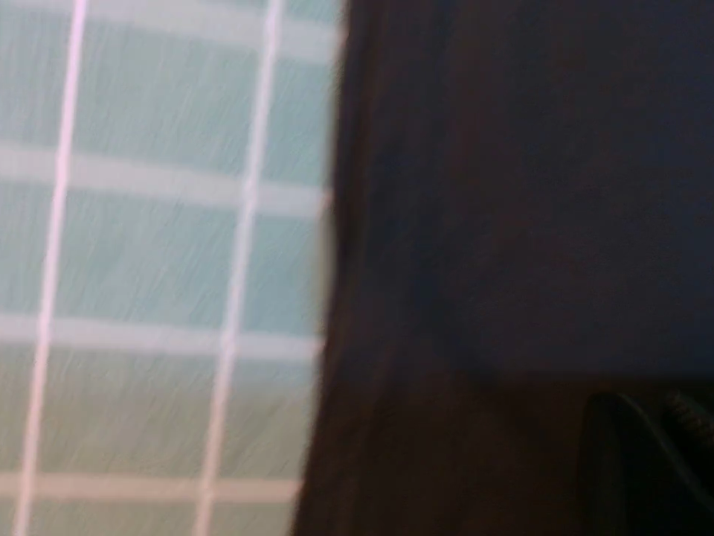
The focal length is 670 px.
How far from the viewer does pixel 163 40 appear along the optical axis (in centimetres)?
18.4

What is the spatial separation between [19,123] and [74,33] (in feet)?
0.09

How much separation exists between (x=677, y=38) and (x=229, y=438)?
0.18 metres

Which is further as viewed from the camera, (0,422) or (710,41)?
(710,41)

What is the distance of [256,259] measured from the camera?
196mm

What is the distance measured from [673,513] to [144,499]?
158 millimetres

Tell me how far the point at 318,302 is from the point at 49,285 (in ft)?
0.24

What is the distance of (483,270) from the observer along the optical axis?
207mm

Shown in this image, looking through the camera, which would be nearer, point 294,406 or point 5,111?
point 5,111

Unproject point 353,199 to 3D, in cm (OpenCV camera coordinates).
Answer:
(-0.1, -2.0, 19.7)

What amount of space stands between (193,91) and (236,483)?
0.11 meters

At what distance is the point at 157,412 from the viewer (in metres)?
0.20

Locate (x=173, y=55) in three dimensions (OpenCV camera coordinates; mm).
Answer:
(-49, -57, 185)

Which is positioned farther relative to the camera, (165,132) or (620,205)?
(620,205)

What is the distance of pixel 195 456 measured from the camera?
199 millimetres

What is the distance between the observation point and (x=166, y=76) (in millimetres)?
186

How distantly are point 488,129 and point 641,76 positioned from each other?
5.3 cm

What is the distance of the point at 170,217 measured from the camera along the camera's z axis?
19.1 cm

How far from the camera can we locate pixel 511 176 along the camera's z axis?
0.672ft

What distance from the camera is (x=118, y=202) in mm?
188

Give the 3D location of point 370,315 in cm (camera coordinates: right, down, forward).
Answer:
(0.4, 1.4, 20.0)
